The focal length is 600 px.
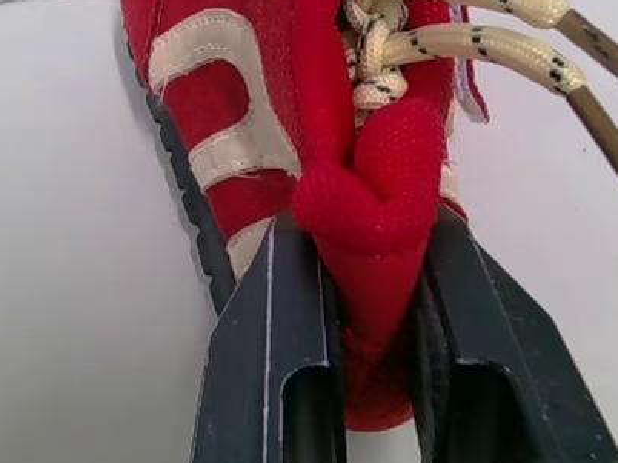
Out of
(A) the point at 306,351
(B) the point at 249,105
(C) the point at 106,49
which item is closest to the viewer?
(A) the point at 306,351

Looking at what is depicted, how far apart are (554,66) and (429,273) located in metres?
0.029

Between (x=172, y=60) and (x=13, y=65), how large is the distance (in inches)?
2.60

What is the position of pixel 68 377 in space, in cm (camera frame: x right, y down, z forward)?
(-4.7, 2.9, 11.7)

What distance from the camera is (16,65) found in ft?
0.534

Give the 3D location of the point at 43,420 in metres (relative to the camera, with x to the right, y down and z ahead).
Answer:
(-0.050, 0.035, 0.112)

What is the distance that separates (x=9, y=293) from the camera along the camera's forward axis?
0.412ft

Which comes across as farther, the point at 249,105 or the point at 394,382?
the point at 249,105

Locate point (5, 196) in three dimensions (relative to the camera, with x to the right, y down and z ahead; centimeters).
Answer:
(-7.2, -0.8, 13.9)

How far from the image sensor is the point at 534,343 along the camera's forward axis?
0.065 metres

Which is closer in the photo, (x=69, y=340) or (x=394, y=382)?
(x=394, y=382)

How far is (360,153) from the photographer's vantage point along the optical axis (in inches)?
2.81

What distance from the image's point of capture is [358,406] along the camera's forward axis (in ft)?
0.267

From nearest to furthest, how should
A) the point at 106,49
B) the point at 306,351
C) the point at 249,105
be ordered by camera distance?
the point at 306,351
the point at 249,105
the point at 106,49

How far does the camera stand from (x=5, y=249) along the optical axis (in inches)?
5.15

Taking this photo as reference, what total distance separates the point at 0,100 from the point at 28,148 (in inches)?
0.78

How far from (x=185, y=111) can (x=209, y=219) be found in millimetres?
23

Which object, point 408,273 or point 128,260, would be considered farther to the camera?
point 128,260

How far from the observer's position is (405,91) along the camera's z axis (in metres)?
0.084

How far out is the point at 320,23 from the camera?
0.078 meters

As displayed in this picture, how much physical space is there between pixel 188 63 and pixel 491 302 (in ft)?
0.272

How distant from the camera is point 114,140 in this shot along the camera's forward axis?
15.2 cm

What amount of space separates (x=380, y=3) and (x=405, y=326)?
1.80 inches
